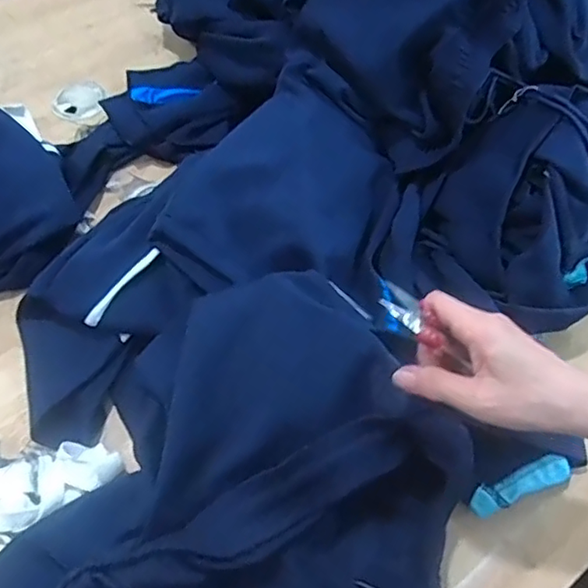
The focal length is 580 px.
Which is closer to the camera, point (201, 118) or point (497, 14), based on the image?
point (497, 14)

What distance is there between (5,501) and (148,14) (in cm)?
59.6

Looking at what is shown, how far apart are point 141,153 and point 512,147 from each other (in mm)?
394

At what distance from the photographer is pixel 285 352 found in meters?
0.469

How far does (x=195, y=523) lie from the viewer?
0.436 m

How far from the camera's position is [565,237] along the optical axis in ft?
1.647

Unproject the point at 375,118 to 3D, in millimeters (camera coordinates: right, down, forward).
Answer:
(79, -170, 549)

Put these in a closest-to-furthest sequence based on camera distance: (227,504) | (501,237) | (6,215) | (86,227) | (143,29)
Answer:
(227,504) → (501,237) → (6,215) → (86,227) → (143,29)

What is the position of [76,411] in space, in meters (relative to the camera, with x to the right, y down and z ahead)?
(-0.183, 0.098, 0.513)

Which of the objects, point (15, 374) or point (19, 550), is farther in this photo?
point (15, 374)

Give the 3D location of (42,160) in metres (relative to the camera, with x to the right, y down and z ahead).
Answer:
(-0.246, -0.132, 0.578)

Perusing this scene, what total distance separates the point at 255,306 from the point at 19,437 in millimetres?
221

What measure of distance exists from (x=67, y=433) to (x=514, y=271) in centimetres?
40.0

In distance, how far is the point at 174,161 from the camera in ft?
2.113

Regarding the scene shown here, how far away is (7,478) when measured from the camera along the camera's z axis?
0.465 m

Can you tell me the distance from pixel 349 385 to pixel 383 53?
0.311m

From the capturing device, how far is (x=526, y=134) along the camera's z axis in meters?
0.499

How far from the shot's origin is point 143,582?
1.306ft

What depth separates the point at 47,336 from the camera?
1.773ft

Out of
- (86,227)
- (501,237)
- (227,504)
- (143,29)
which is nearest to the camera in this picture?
(227,504)

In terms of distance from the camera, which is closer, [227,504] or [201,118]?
[227,504]

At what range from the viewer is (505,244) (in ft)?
1.686

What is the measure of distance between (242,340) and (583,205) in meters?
0.311
